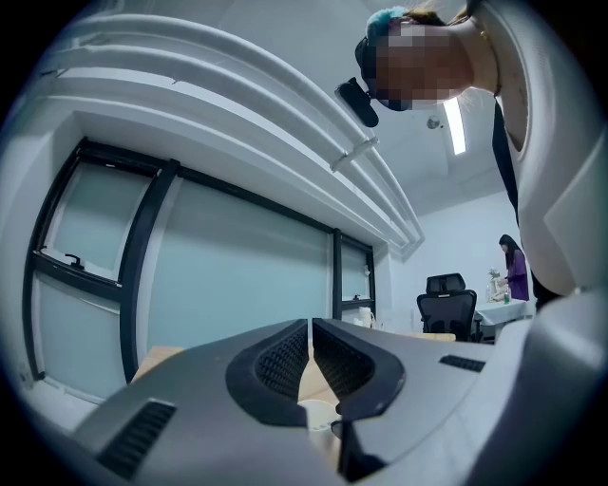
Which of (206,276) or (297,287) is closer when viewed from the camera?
(206,276)

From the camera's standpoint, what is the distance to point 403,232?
6.890 ft

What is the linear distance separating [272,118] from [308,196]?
1.981ft

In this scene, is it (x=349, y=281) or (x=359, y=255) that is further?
(x=359, y=255)

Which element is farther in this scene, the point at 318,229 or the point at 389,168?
the point at 389,168

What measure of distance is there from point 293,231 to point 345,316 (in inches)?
44.48

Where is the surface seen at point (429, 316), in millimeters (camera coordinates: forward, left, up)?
(942, -1096, -637)

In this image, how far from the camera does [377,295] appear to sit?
6.266 ft

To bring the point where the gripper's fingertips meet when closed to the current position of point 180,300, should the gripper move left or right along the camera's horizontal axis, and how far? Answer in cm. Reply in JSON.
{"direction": "left", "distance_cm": 75.4}

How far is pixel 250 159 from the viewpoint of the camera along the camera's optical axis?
0.80 metres

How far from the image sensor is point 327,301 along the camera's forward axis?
4.680ft

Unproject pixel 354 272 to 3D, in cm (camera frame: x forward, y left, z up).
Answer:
(183.0, -66.2, -38.3)

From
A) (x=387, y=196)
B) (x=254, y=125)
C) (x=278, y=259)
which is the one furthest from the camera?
(x=387, y=196)

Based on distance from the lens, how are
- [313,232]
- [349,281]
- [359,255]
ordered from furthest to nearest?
[359,255] > [349,281] > [313,232]

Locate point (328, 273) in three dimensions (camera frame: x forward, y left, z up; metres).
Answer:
(1.516, -0.250, -0.321)

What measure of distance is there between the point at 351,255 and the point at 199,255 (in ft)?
5.45

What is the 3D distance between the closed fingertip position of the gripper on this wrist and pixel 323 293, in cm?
139.3

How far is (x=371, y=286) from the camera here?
1.98 meters

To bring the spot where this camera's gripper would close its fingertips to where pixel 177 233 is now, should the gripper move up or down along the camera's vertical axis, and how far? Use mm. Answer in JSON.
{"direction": "up", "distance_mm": 125}

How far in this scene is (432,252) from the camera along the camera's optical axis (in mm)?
2134

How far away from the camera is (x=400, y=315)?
147.6 cm

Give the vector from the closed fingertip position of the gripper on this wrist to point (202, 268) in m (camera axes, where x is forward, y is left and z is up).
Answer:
(0.688, 0.662, -0.100)

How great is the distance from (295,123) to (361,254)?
182.6 centimetres

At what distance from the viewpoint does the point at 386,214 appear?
1.83m

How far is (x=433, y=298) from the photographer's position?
0.90 meters

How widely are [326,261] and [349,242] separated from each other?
473 millimetres

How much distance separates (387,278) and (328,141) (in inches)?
74.20
